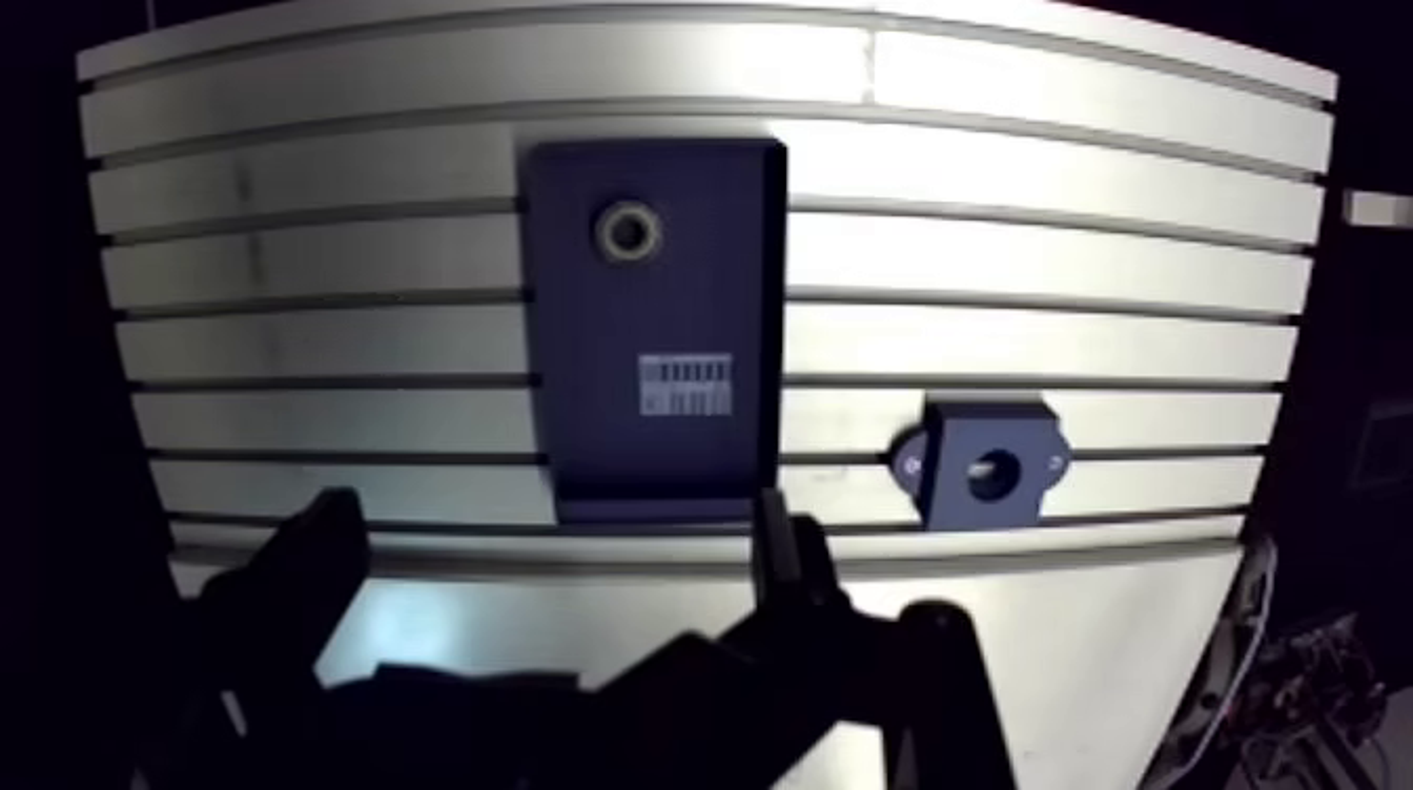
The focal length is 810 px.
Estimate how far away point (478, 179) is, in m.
0.398
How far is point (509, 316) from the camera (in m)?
0.431
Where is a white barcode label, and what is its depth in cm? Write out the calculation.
Pixel: (684, 379)
Edge pixels: (640, 385), (730, 385)
Size in pixels = 730 - 640 = 90 px
Actual size ≈ 5.0 cm
Distance from the camera = focal length * actual size / size in pixels = 810 * 5.0 / 90 = 45.0 cm
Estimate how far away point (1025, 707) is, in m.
0.558
